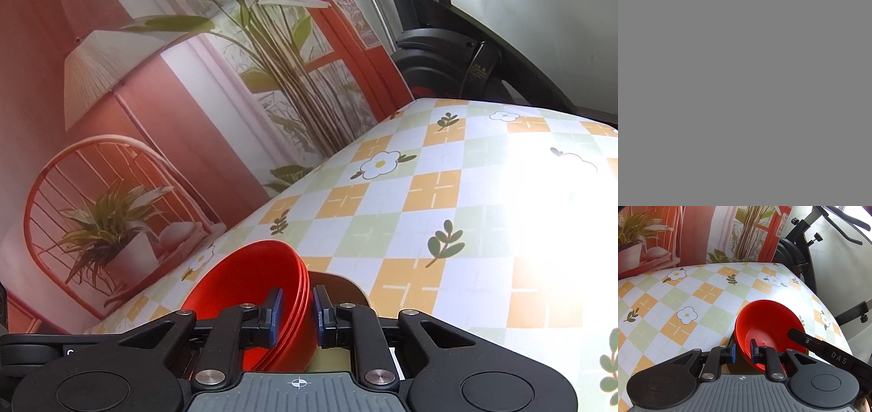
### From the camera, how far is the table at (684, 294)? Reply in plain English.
Around 249 millimetres.

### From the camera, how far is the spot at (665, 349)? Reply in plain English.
Approximately 169 millimetres.

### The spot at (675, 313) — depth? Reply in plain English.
215 millimetres or so.

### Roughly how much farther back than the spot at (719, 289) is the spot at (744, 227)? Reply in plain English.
123 millimetres.

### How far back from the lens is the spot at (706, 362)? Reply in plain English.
That's 73 millimetres.

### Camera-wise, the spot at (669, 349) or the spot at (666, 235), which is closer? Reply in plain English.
The spot at (669, 349), by the look of it.

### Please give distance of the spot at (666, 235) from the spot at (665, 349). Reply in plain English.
Roughly 365 millimetres in a straight line.

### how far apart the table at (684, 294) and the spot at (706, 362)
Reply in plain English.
About 220 millimetres, straight-line.

